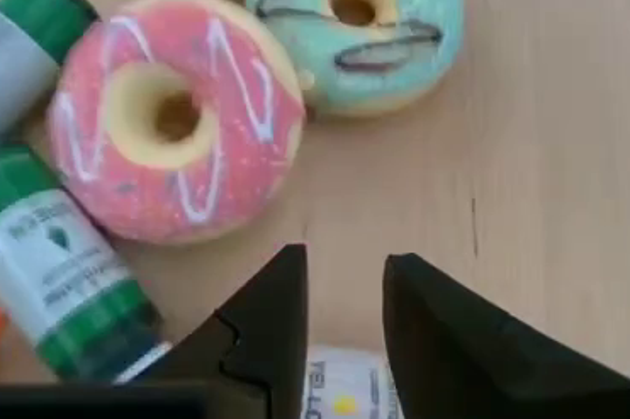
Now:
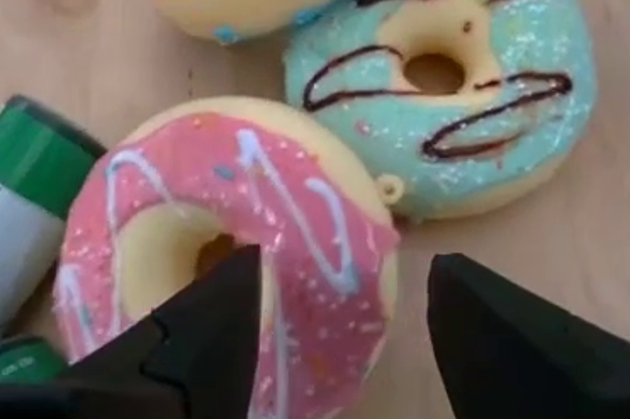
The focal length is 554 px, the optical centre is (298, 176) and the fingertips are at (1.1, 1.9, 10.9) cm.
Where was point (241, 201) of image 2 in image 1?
[203, 66]
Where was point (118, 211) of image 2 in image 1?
[110, 59]
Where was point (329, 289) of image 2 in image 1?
[253, 132]
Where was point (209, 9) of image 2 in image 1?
out of view
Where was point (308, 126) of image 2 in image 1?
[258, 26]
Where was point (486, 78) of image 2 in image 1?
[387, 20]
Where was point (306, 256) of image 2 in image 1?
[242, 110]
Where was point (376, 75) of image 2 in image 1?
[311, 1]
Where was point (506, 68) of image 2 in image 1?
[402, 16]
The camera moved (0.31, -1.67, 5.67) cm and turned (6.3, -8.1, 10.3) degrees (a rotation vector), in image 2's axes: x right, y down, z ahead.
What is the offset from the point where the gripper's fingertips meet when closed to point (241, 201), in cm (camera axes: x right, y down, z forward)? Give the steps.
Match in image 1: (203, 66)
Lens distortion: small
Without the rotation = (203, 66) rotated by (-6.3, 8.1, -10.3) degrees = (271, 140)
Disparity in y = 140 - 201 = -61 px
Pixels from centre = 140 - 176 = -36 px
Depth = (focal length * move down - pixels from centre * move ahead) / disparity = (554 * (-1.67) - (-36) * 5.67) / (-61) = (-925.18 - (-204.12)) / (-61) = -721.06 / (-61) = 11.8 cm
Right of the camera = (x - centre x) * depth / focal length = (241 - 298) * 11.8 / 554 = -1.2 cm
Down from the camera = (y - centre y) * depth / focal length = (201 - 176) * 11.8 / 554 = 0.5 cm
Offset = (right, down, depth) - fingertips = (-1.2, 0.5, 11.8) - (1.1, 1.9, 10.9) = (-2.3, -1.4, 0.9) cm
Would closing now pinch that exact spot? maybe
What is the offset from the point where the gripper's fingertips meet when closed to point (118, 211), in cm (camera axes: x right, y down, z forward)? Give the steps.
Match in image 1: (110, 59)
Lens distortion: small
Without the rotation = (110, 59) rotated by (-6.3, 8.1, -10.3) degrees = (184, 151)
Disparity in x = 184 - 118 = 66 px
Pixels from centre = 184 - 298 = -114 px
Depth = (focal length * move right - pixels from centre * move ahead) / disparity = (554 * 0.31 - (-114) * 5.67) / 66 = (171.74 - (-646.38)) / 66 = 818.12 / 66 = 12.4 cm
Right of the camera = (x - centre x) * depth / focal length = (118 - 298) * 12.4 / 554 = -4.0 cm
Down from the camera = (y - centre y) * depth / focal length = (211 - 176) * 12.4 / 554 = 0.8 cm
Offset = (right, down, depth) - fingertips = (-4.0, 0.8, 12.4) - (1.1, 1.9, 10.9) = (-5.1, -1.1, 1.5) cm
Would closing now pinch that exact spot? no
